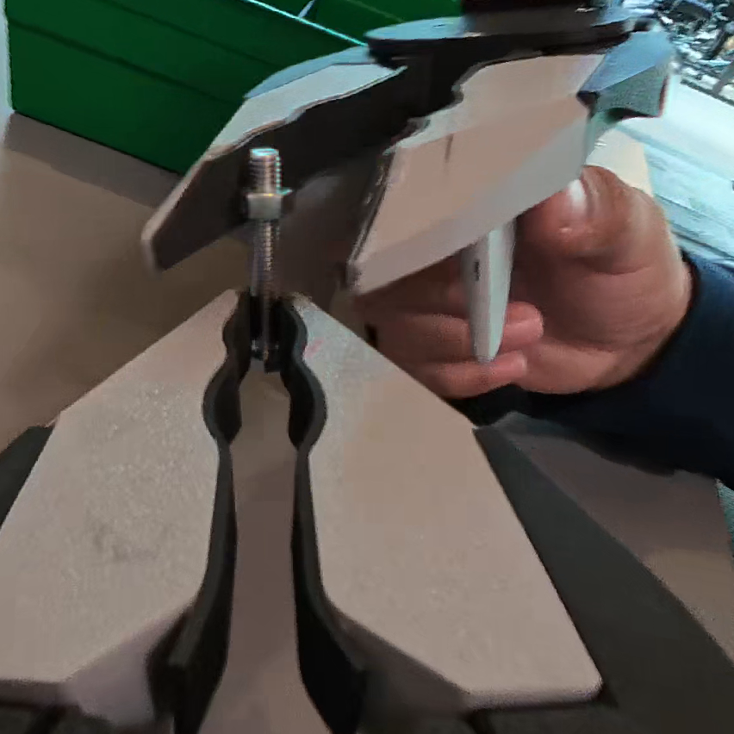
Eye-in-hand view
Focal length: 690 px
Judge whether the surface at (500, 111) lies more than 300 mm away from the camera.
no

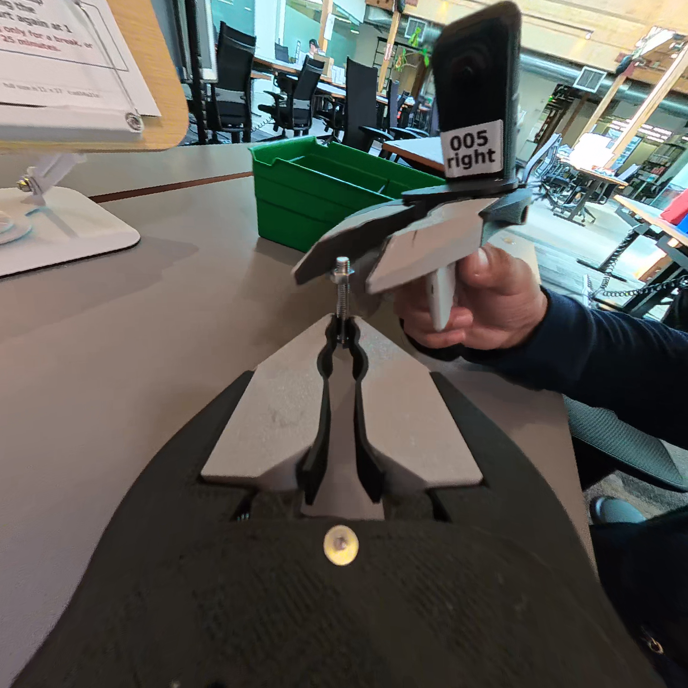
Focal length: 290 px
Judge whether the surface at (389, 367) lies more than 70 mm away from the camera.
yes

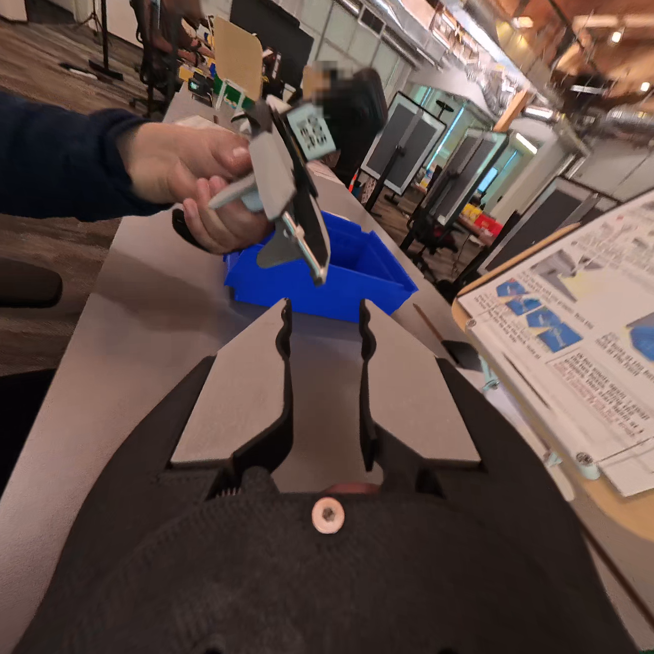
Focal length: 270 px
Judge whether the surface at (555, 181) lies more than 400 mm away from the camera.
yes

